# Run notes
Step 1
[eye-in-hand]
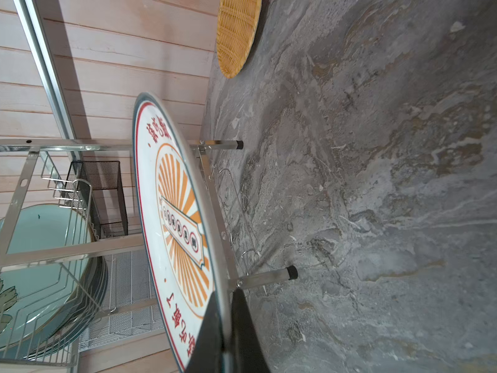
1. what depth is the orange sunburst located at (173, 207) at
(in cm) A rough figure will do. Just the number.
14
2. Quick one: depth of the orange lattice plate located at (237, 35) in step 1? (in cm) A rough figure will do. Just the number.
38
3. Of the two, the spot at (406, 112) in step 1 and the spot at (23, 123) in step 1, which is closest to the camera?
spot at (406, 112) in step 1
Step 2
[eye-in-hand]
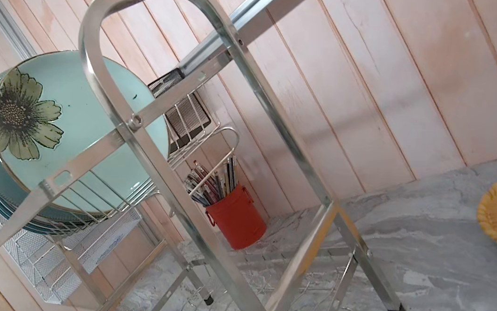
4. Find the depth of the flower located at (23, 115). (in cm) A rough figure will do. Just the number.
28
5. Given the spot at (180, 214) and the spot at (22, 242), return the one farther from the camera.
spot at (22, 242)
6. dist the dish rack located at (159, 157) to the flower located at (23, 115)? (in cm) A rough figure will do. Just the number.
19
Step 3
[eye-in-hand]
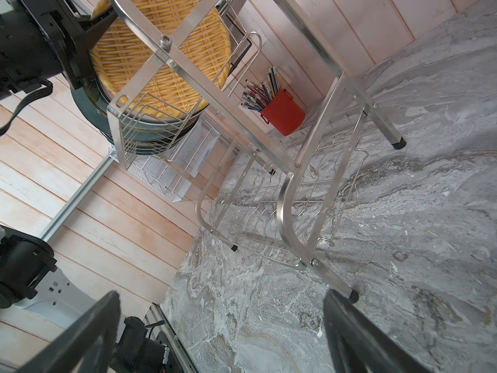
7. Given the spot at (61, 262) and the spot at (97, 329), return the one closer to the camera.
spot at (97, 329)
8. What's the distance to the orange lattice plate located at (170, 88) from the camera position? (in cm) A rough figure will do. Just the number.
27
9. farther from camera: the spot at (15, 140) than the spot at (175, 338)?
Yes.
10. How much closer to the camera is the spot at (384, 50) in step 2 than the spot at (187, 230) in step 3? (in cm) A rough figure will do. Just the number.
30
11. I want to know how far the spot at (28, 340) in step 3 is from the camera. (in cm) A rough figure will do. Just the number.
55
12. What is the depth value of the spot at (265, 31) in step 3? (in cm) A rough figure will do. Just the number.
60
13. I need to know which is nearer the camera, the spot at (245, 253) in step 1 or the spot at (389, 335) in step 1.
spot at (389, 335) in step 1
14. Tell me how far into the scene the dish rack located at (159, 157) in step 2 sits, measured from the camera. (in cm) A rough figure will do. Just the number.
21
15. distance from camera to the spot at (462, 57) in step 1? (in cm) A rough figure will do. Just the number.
14
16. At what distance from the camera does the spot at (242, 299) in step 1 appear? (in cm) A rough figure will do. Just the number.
9
